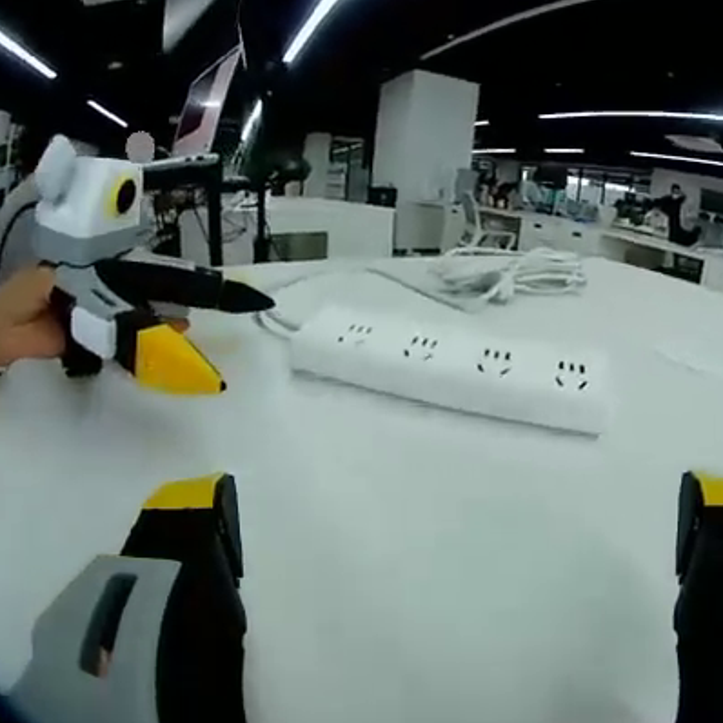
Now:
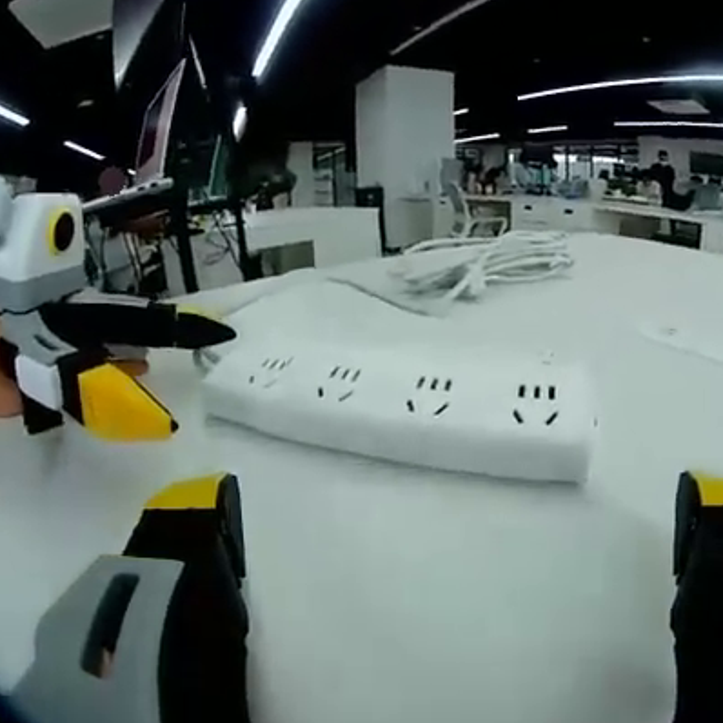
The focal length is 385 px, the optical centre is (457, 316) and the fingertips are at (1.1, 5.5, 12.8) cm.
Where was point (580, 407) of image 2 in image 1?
[604, 381]
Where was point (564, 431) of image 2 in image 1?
[591, 394]
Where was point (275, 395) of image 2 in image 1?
[363, 353]
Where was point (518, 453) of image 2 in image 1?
[554, 405]
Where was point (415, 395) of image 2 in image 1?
[483, 360]
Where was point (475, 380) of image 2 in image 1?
[526, 355]
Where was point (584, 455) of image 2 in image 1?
[603, 412]
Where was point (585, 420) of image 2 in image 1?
[606, 389]
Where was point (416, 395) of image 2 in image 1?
[484, 361]
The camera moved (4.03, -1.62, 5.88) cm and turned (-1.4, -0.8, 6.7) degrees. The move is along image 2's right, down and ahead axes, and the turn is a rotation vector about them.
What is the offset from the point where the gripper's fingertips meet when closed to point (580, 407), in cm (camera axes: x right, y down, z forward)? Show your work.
In image 1: (604, 381)
Lens distortion: small
Without the rotation = (604, 381) rotated by (1.4, 0.8, -6.7) degrees = (616, 354)
Parallax in y = 354 - 407 = -53 px
Pixels from centre = 354 - 316 = 38 px
Depth = (focal length * move down - pixels from centre * move ahead) / parallax = (385 * (-1.62) - 38 * 5.88) / (-53) = (-623.7 - 223.44) / (-53) = -847.14 / (-53) = 16.0 cm
Right of the camera ~ 5.4 cm
Down from the camera ~ 4.1 cm
From the fingertips = (right, down, depth) - fingertips = (5.4, 4.1, 16.0) - (1.1, 5.5, 12.8) = (4.3, -1.4, 3.2) cm
Would closing now pinch that exact spot? no
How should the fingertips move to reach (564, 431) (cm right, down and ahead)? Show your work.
In image 1: (591, 394)
Lens distortion: small
Without the rotation = (591, 394) rotated by (1.4, 0.8, -6.7) degrees = (604, 368)
Parallax in y = 368 - 431 = -63 px
Pixels from centre = 368 - 316 = 52 px
Depth = (focal length * move down - pixels from centre * move ahead) / parallax = (385 * (-1.62) - 52 * 5.88) / (-63) = (-623.7 - 305.76) / (-63) = -929.46 / (-63) = 14.8 cm
Right of the camera ~ 4.4 cm
Down from the camera ~ 4.7 cm
From the fingertips = (right, down, depth) - fingertips = (4.4, 4.7, 14.8) - (1.1, 5.5, 12.8) = (3.3, -0.8, 2.0) cm
Would closing now pinch that exact spot? no
